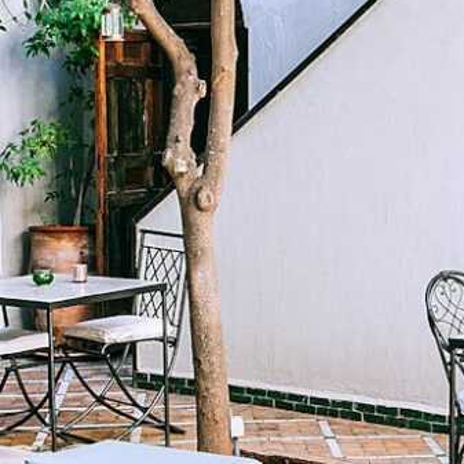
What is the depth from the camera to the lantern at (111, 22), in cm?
921.1
